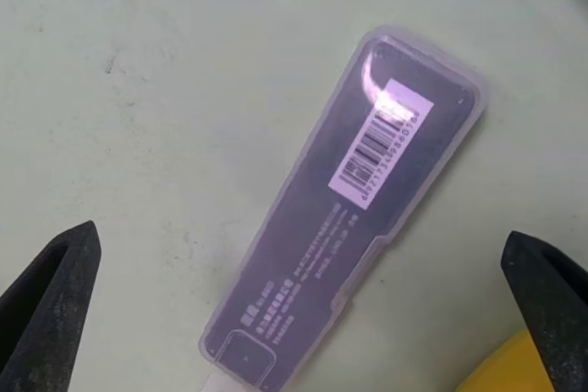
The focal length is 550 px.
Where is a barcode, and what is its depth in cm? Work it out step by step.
Location: (399, 109)
Edge pixels: (345, 195), (411, 90)
Apparent size = √((411 - 345)² + (195 - 90)²) = 124 px
Physical size ≈ 3.3 cm
Depth = focal length · physical size / apparent size = 550 · 3.3 / 124 = 14.6 cm
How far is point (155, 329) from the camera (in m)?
0.221
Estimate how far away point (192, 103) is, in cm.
17.7
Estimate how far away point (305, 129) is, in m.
0.167
